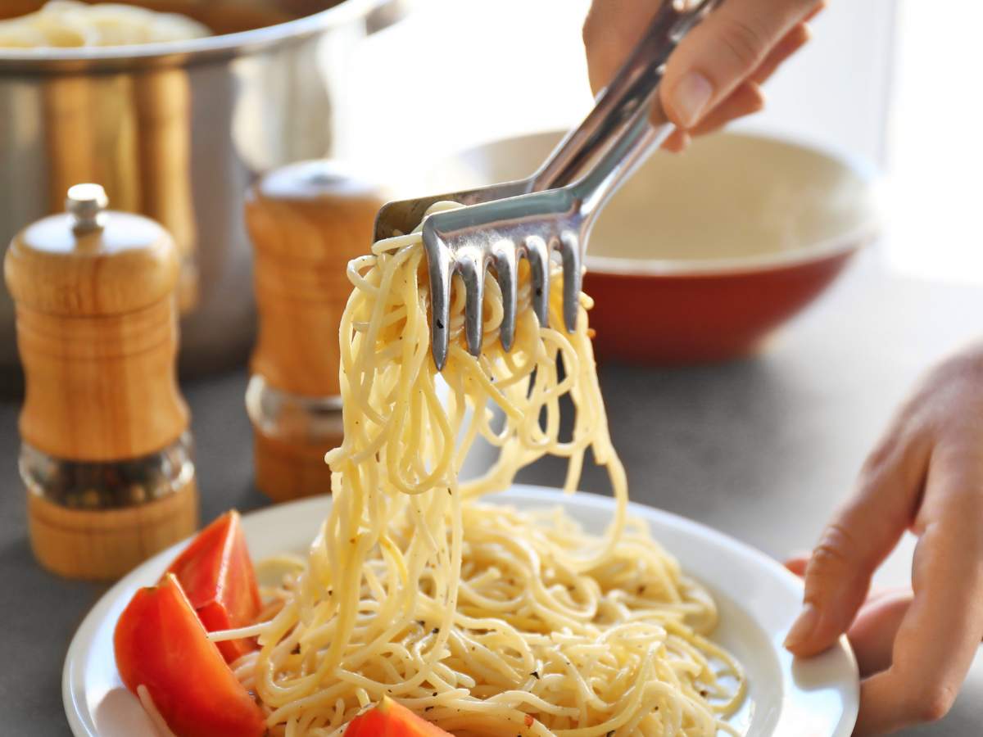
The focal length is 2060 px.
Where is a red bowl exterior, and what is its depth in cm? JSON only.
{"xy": [699, 309], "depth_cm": 87.0}
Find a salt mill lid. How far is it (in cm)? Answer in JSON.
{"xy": [314, 212], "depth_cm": 79.0}
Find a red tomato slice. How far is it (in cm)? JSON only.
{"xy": [220, 581], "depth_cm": 70.4}
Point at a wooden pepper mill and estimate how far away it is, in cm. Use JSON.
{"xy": [301, 318], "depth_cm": 80.8}
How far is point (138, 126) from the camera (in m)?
0.83
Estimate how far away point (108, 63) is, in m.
0.81
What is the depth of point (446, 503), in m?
0.70
